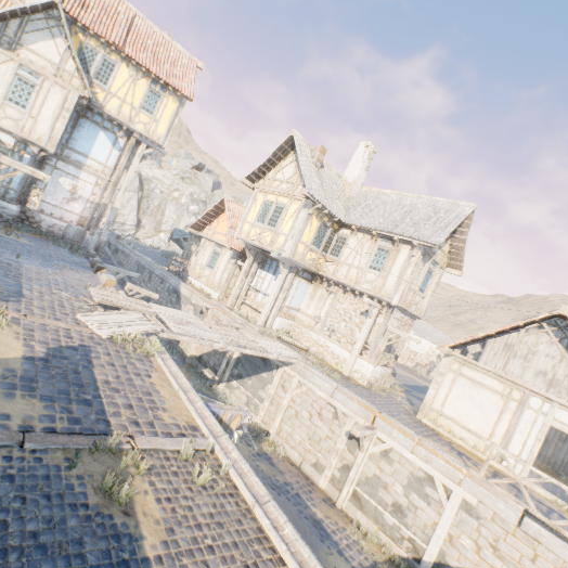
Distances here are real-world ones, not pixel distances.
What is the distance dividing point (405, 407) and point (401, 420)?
2252 mm

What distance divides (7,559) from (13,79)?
18.3 meters

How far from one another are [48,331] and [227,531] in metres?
5.51

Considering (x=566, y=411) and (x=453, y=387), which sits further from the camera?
(x=453, y=387)

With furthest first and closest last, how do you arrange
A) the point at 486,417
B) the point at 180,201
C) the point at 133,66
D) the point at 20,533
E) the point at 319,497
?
the point at 180,201, the point at 133,66, the point at 486,417, the point at 319,497, the point at 20,533

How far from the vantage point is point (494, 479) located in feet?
34.2

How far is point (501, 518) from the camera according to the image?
33.1 ft

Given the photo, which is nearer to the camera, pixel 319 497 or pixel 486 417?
pixel 319 497

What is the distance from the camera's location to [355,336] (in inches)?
697

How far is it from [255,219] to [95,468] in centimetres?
1543

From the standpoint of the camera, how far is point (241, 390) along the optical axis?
642 inches

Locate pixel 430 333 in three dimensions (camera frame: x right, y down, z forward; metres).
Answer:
(15.53, 5.13, 38.63)

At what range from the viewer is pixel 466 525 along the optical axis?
1047cm

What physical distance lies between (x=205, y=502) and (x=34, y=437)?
2.34 metres

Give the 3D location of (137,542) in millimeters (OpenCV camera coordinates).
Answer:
(-1546, 2686, 3664)

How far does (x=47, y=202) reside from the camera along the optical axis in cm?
1659

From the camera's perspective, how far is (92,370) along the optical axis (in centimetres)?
647

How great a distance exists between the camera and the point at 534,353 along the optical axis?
43.7ft

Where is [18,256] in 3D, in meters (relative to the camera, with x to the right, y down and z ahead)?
(-8.84, -0.94, 10.91)

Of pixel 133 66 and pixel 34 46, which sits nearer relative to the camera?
pixel 34 46

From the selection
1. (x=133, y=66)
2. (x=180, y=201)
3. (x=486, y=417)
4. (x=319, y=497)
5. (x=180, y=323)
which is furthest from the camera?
(x=180, y=201)

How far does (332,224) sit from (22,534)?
1706cm

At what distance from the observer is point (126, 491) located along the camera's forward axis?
13.0 ft
